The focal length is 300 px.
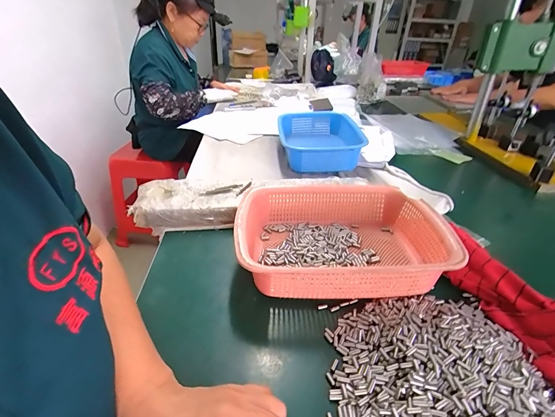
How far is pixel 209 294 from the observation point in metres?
0.41

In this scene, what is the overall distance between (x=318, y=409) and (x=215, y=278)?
21.1 cm

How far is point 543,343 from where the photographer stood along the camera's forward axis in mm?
344

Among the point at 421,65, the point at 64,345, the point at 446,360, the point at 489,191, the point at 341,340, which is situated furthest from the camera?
the point at 421,65

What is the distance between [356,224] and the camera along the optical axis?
0.54 m

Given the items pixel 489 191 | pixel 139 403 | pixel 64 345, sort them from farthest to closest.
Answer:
pixel 489 191
pixel 139 403
pixel 64 345

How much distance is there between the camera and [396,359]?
0.32m

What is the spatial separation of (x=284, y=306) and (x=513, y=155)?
0.86 m

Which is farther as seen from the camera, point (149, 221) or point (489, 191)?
point (489, 191)

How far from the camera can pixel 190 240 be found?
50.4cm

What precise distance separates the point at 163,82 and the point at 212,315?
1010 mm

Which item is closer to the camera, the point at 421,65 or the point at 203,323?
the point at 203,323

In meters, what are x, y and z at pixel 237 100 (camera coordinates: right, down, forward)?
(-0.170, -0.458, 1.278)

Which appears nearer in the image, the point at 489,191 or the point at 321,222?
the point at 321,222

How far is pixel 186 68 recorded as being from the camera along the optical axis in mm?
1222

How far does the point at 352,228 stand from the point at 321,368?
0.27 m

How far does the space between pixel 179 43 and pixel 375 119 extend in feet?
2.66

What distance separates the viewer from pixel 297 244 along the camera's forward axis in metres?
0.49

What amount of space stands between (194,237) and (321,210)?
22.7 cm

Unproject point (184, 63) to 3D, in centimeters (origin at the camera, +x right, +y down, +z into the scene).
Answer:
(-37.3, -58.3, 121.5)

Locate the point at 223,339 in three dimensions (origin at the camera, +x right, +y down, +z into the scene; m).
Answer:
(-0.064, 0.156, 0.358)

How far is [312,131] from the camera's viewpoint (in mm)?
932

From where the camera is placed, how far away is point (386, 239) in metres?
0.51
